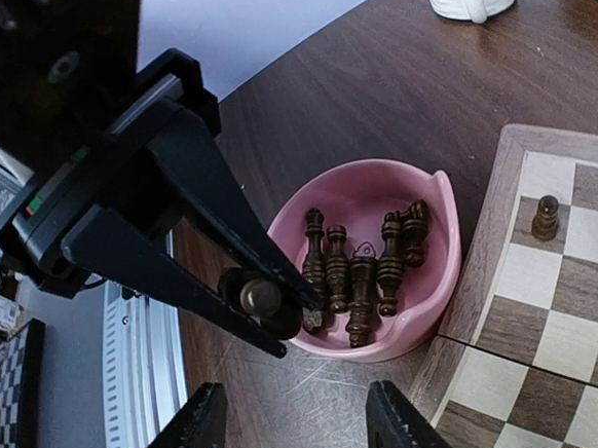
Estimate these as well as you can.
| gripper-frame in-plane fingertip move to the glossy pink eared bowl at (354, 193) | right 43 mm, up 3 mm |
| the dark pawn at (391, 265) lateral side relative to the gripper | right |
| gripper tip distance to the white mug | 333 mm |
| remaining fingertip advance to the corner square at (569, 345) | 20 mm |
